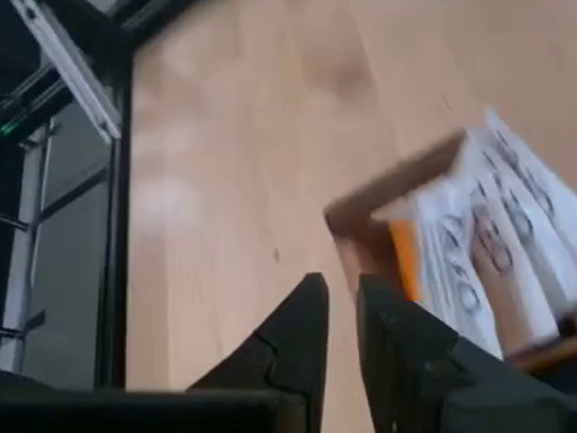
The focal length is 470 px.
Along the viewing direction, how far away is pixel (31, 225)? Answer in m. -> 2.397
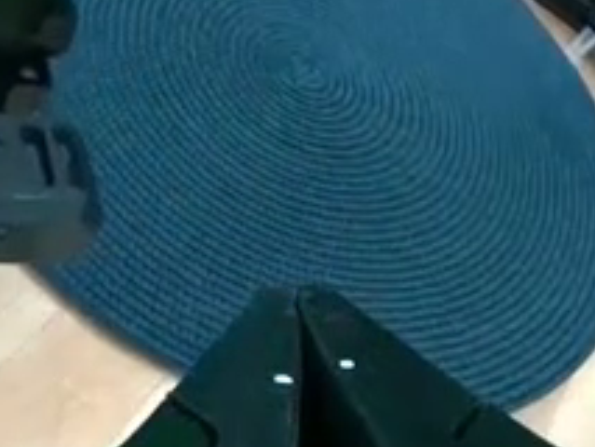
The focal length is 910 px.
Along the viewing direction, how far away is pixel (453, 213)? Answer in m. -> 0.455
